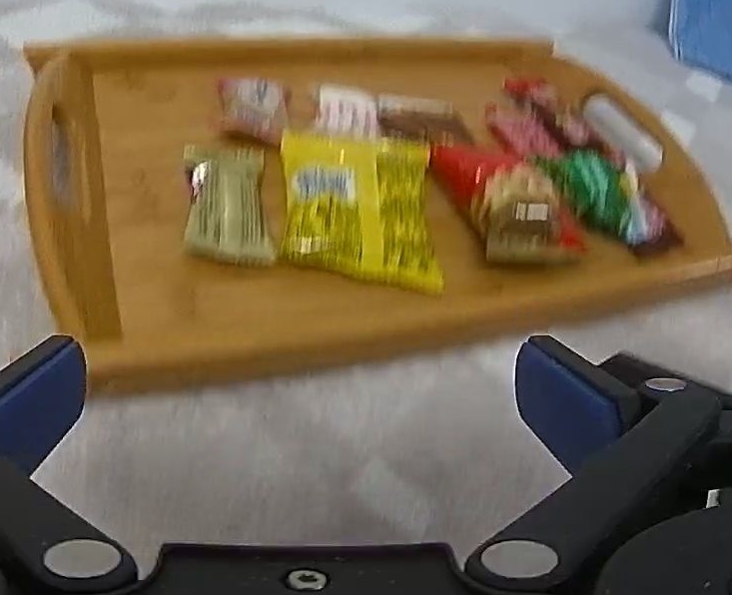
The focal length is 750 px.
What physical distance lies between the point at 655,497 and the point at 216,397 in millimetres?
227

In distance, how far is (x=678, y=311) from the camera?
0.37 meters

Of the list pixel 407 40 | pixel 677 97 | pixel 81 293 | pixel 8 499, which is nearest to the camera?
pixel 8 499

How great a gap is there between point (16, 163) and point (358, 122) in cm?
18.8

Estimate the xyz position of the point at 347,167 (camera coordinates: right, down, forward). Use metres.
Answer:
(-0.009, -0.064, 0.362)

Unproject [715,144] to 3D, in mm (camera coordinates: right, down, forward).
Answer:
(276, -109, 532)

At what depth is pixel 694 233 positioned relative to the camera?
1.286 ft

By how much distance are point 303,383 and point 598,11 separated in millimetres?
607

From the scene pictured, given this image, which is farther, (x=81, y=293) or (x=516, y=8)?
(x=516, y=8)

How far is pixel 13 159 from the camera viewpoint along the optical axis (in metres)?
0.37

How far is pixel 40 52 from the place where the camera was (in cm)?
40.0

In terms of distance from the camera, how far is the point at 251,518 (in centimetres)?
25.6

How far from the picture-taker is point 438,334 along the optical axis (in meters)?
0.31

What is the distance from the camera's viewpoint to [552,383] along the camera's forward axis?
5.09 inches

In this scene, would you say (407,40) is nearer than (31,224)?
No

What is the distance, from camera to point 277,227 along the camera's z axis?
0.35 meters

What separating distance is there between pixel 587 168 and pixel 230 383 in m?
0.21

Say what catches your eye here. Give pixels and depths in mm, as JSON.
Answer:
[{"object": "gold-green pack", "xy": [225, 206], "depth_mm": 336}, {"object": "yellow pack", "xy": [360, 209], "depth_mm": 351}, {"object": "red-gold pack", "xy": [509, 204], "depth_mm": 337}, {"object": "green pack", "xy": [594, 184], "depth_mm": 370}, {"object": "wooden tray", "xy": [110, 224], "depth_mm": 331}]
